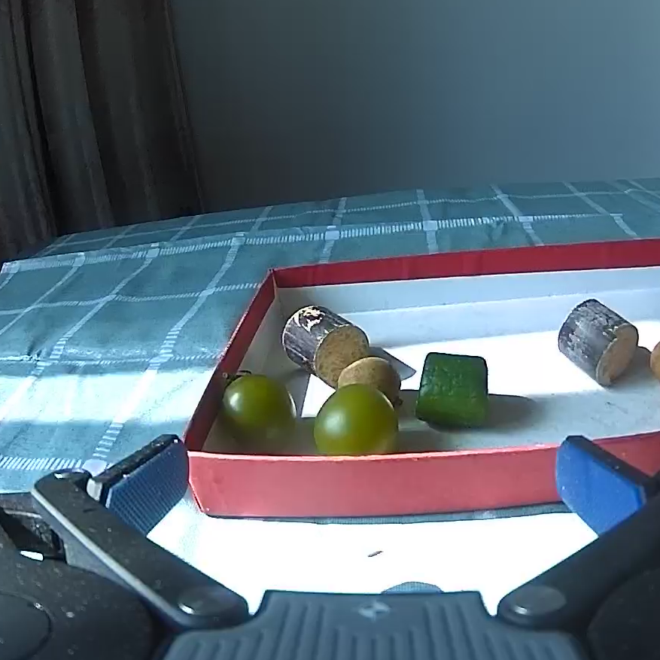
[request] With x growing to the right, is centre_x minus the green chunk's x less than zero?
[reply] yes
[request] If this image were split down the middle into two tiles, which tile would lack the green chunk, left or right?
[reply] left
